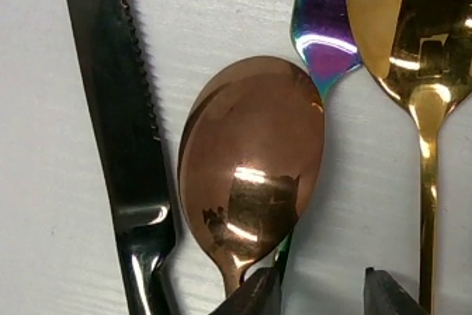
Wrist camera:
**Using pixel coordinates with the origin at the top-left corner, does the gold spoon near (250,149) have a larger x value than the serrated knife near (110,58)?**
yes

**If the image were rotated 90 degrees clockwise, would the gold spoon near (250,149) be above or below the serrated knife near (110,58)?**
below

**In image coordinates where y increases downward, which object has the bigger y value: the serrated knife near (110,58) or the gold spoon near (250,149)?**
the gold spoon

